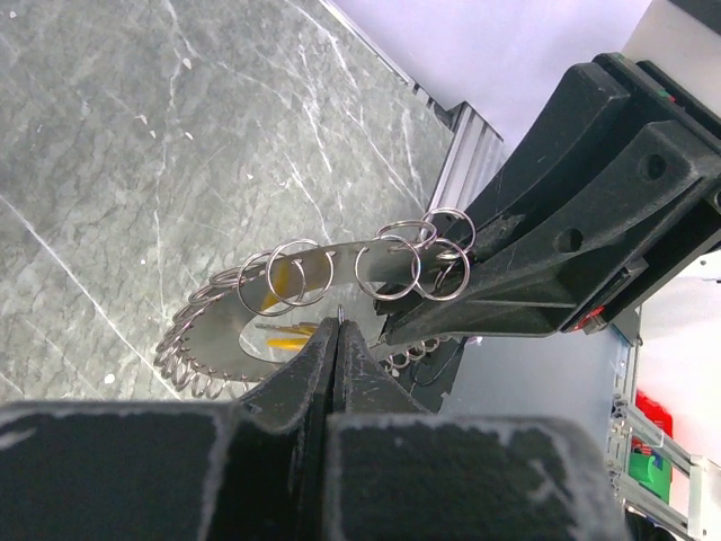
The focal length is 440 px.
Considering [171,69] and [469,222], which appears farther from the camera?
[171,69]

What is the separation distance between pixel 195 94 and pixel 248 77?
6.5cm

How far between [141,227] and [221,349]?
24.0cm

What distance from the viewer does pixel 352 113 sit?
0.537 m

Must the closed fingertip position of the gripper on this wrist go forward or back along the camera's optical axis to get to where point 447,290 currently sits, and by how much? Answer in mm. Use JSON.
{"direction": "forward", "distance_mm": 22}

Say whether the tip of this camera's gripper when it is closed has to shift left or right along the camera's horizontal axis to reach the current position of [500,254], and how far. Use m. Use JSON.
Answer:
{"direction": "right", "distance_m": 0.051}

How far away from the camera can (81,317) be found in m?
0.342

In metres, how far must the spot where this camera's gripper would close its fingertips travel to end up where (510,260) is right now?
0.060

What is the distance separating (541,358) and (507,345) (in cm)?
8.2

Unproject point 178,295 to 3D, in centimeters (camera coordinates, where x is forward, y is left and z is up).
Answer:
(38.7, 15.9, -2.0)

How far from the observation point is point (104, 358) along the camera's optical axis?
346 millimetres

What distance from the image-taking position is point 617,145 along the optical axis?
15.0cm

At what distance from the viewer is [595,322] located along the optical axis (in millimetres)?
192

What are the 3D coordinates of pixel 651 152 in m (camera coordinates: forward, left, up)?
(0.130, -0.087, 0.036)

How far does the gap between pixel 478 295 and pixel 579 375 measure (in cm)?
65.2

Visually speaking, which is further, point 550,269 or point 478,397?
point 478,397

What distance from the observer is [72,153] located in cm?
35.8

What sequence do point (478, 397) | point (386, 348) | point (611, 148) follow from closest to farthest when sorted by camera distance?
point (611, 148) < point (386, 348) < point (478, 397)

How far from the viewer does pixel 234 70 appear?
455 mm

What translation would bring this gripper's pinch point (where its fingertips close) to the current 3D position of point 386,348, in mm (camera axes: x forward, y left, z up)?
(54, -11, -16)

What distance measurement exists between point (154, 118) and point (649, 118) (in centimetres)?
39.3

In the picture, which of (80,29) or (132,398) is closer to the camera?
(132,398)

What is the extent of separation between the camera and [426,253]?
0.539 ft

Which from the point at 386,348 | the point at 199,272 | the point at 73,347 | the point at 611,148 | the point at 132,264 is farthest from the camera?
the point at 199,272

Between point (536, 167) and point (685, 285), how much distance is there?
1.317 metres

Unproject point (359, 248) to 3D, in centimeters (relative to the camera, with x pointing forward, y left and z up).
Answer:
(15.0, 0.0, 0.8)

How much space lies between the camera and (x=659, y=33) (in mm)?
148
